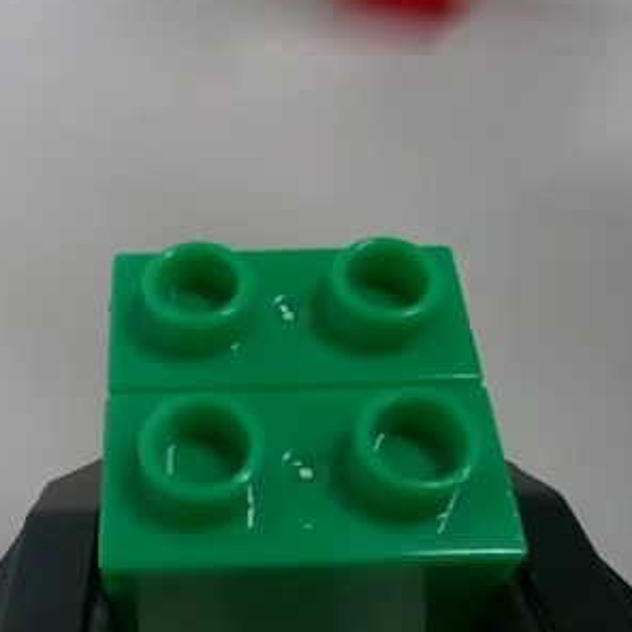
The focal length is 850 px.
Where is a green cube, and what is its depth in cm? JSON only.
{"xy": [312, 536], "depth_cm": 6.8}
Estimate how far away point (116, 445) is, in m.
0.074
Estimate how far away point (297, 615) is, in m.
0.075
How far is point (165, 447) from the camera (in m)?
0.072
